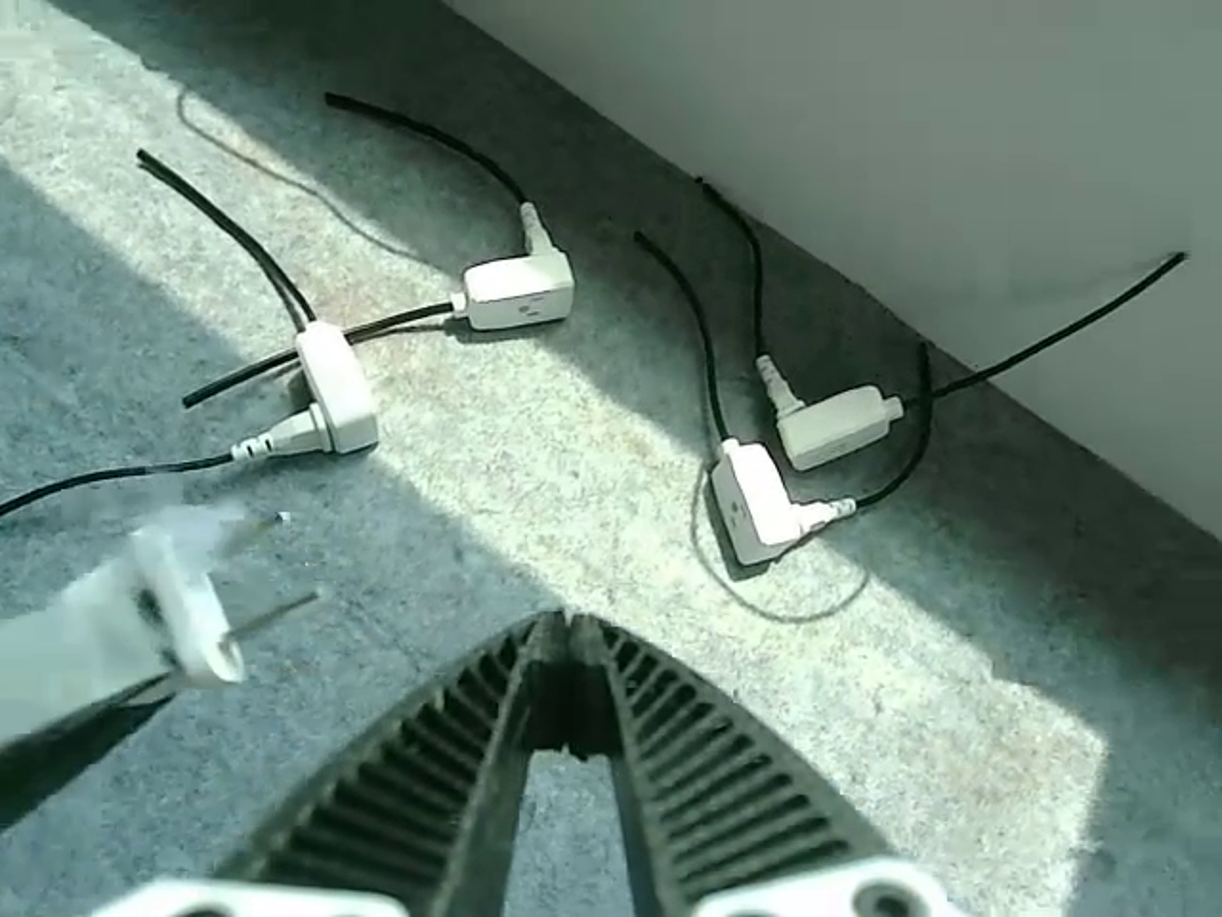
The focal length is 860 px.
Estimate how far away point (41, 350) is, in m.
0.367
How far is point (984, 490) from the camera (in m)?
0.451
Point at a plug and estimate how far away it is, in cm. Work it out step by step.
Location: (766, 524)
Edges: (746, 444), (799, 537)
Size in the image = sqrt((799 - 746)**2 + (537 - 444)**2) = 107 px
Actual size ~ 4.9 cm
Depth = focal length * actual size / size in the image = 860 * 4.9 / 107 = 39.4 cm
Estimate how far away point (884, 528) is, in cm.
42.8
